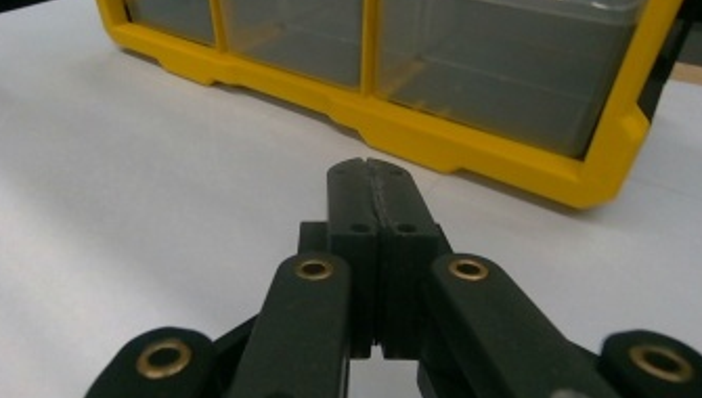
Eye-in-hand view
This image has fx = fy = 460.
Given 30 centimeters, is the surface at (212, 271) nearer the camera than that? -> yes
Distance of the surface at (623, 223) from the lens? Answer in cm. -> 22.2 centimeters
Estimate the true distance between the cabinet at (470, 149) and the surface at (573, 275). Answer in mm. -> 73 millimeters
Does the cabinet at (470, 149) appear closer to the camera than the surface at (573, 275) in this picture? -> no
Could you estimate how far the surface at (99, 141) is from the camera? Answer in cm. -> 27.3 centimeters
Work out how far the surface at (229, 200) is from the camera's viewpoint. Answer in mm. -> 232 millimeters
